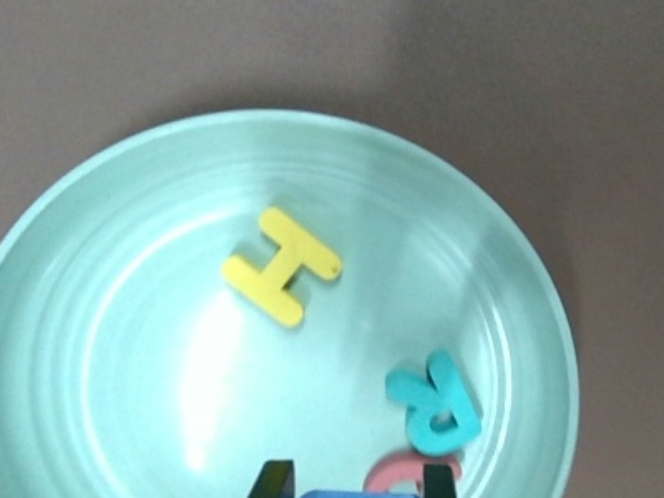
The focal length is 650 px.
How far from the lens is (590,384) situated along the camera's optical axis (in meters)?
0.23

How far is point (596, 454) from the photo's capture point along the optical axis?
23.7cm

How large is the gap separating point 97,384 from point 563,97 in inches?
7.50

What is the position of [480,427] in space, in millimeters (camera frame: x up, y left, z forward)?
(-64, -53, 224)

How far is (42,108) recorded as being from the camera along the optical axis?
0.22m

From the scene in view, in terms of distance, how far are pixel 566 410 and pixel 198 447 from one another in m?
0.13

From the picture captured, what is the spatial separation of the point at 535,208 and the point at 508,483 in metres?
0.10

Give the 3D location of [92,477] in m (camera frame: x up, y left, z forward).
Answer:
(-0.082, 0.086, 0.237)

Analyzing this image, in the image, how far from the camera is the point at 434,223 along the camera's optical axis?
21.2 cm

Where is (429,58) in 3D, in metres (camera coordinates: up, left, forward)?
(0.064, -0.033, 0.216)

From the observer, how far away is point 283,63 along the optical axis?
0.22m

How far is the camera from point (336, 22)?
21.5 centimetres

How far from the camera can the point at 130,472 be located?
0.24 meters

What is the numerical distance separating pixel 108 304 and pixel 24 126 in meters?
0.06

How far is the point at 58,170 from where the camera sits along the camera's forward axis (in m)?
0.23

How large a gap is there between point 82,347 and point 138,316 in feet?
0.07

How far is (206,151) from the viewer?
204mm

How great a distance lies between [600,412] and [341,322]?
10.5 cm
